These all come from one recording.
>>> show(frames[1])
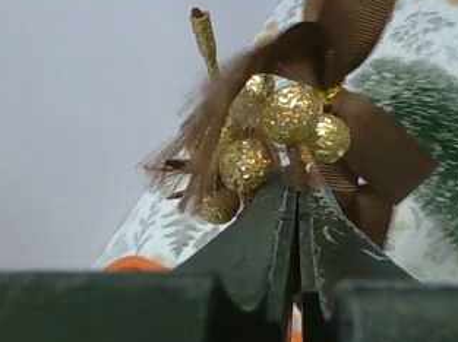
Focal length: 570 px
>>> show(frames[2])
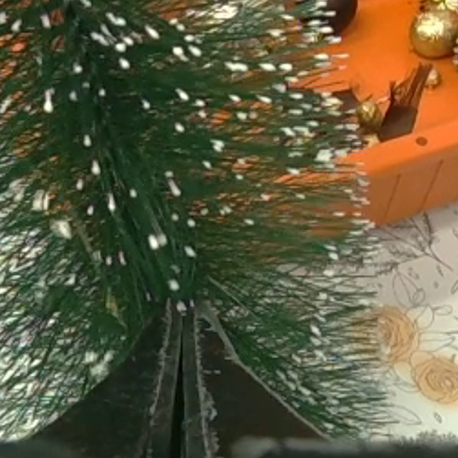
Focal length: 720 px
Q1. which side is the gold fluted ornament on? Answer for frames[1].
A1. right

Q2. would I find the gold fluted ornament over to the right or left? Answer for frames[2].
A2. right

